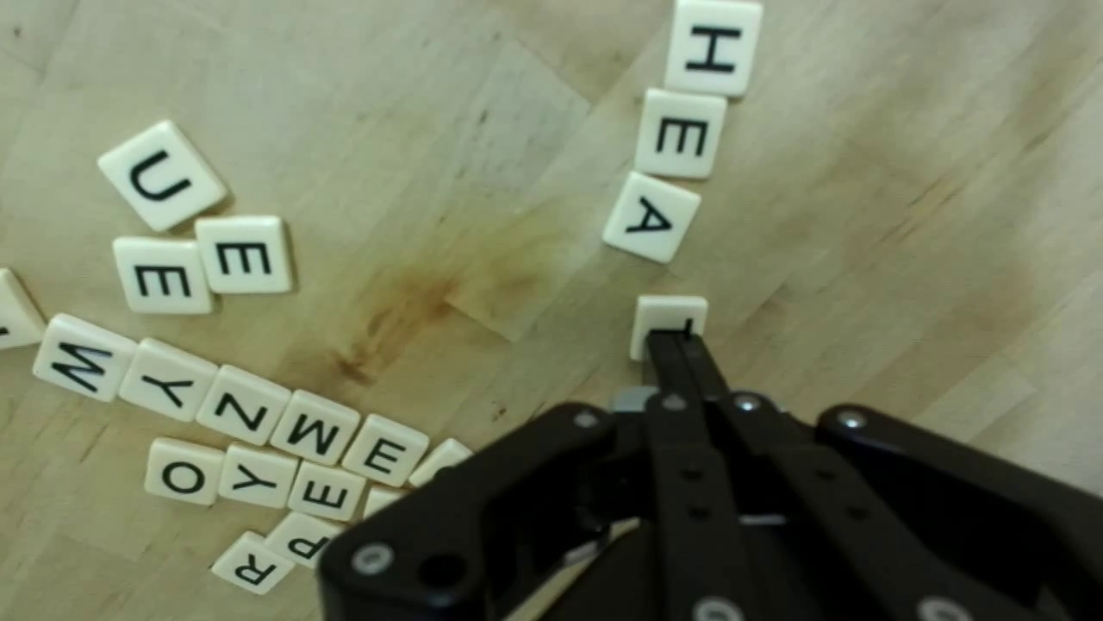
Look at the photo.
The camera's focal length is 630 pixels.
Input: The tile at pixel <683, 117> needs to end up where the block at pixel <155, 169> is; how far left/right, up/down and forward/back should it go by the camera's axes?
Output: 11.5 centimetres to the left, 1.4 centimetres down and 0.9 centimetres back.
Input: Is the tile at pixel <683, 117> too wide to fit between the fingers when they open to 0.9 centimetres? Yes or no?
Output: Yes.
